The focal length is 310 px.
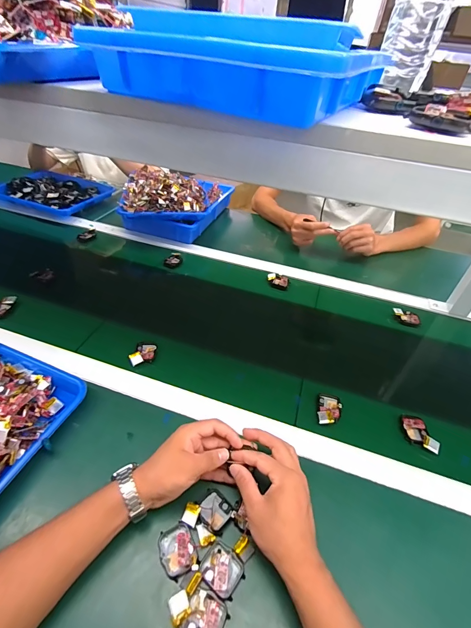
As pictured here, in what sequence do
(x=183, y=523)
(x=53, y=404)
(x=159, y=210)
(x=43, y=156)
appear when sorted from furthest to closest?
(x=43, y=156)
(x=159, y=210)
(x=53, y=404)
(x=183, y=523)

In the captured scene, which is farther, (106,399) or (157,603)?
(106,399)

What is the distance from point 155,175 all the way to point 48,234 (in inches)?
17.50

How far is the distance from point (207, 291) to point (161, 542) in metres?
1.02

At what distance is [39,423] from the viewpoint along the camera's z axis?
46.3 centimetres

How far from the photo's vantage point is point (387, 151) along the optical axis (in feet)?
0.76

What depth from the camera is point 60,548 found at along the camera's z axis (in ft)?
1.06

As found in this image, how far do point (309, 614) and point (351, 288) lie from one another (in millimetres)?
638

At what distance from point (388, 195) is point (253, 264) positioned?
594 millimetres

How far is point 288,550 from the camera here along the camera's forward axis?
33.0 centimetres

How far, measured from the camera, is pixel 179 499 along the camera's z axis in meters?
0.41

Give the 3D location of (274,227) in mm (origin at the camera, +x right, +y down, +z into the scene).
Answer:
(122, -281, 976)

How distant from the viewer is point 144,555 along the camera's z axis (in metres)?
0.37

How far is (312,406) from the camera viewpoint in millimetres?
522

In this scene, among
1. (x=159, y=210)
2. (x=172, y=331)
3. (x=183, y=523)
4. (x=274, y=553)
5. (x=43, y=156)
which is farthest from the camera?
(x=172, y=331)

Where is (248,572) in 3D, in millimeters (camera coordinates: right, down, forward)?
(14, 285, 368)

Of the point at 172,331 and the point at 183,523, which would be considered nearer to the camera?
the point at 183,523

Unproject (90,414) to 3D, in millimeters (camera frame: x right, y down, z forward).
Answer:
(-223, 151, 486)

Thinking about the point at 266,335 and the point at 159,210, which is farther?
the point at 266,335

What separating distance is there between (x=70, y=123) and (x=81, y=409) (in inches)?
15.36

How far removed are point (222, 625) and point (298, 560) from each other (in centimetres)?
10.2

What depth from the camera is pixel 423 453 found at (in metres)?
0.48

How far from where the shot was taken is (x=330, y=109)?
223 millimetres
